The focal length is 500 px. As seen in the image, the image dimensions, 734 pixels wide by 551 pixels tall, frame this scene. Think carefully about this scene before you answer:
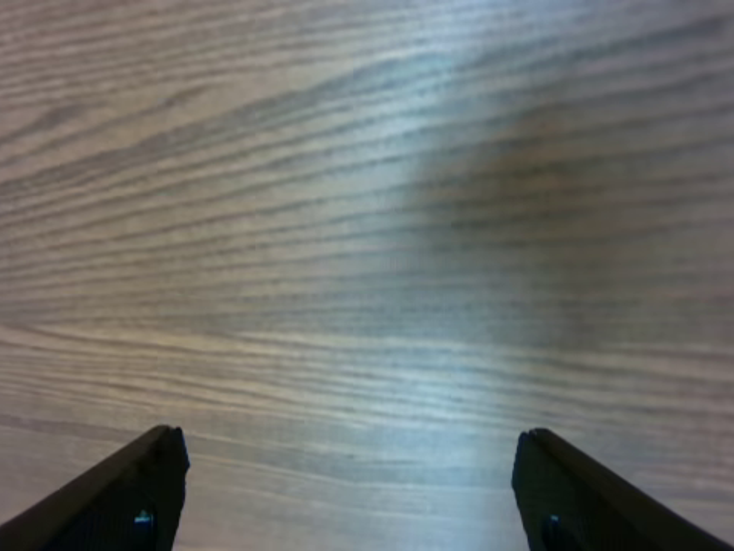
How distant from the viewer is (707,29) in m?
0.161

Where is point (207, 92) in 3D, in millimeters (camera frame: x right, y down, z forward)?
(-69, -79, 210)

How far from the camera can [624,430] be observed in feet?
0.727

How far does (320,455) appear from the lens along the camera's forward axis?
10.70 inches

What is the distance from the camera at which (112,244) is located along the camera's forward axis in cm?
25.4

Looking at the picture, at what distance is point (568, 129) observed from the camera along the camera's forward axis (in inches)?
7.16

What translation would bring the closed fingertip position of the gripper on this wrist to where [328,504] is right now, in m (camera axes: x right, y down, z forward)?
(-0.019, 0.097, 0.190)

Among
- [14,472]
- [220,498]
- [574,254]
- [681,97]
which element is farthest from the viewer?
[14,472]

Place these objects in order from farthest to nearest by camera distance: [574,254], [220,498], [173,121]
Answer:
1. [220,498]
2. [173,121]
3. [574,254]

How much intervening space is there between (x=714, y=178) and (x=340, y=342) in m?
0.163

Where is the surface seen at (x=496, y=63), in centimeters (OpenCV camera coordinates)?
(4.6, -7.6, 18.0)

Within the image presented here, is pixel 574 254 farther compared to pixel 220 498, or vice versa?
pixel 220 498

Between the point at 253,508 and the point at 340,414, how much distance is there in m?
0.102

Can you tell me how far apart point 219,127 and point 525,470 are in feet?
0.605

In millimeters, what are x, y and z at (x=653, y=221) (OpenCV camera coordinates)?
(106, -20, 187)

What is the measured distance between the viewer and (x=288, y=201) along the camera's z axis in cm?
22.0

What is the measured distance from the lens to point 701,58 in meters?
0.165

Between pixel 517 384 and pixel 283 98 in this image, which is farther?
pixel 517 384

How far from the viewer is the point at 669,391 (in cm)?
20.9

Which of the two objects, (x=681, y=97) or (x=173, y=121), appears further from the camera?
(x=173, y=121)

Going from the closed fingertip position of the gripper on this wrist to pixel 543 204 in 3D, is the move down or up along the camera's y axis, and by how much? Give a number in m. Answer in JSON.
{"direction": "up", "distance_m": 0.062}

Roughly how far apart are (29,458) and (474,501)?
31.1cm

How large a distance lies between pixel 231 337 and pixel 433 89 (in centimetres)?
15.6

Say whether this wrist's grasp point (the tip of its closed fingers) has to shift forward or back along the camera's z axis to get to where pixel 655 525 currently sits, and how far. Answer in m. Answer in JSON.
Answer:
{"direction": "back", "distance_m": 0.035}

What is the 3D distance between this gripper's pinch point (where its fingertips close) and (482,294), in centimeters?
13.3

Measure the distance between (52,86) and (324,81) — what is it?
136mm

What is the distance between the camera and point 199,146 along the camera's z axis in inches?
8.69
